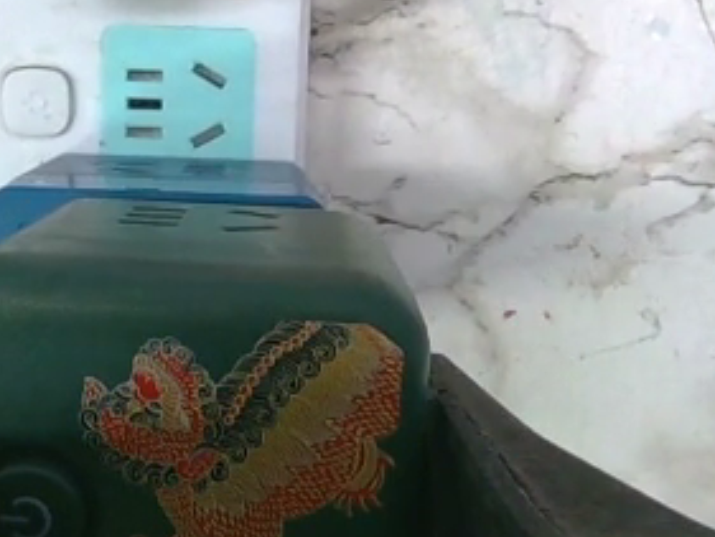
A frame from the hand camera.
> What's the depth of the surface at 13,482 in this frame?
10 cm
> camera distance: the surface at 19,464 less than the surface at 418,227?
yes
> What depth does the camera see the surface at 601,408 at?
25 cm
> How far off is the surface at 667,500 from whoever took this picture?
25 cm
> How far off is the surface at 270,8 from whoever took this picture?
22 cm
> what depth is the surface at 614,215 at
24 cm
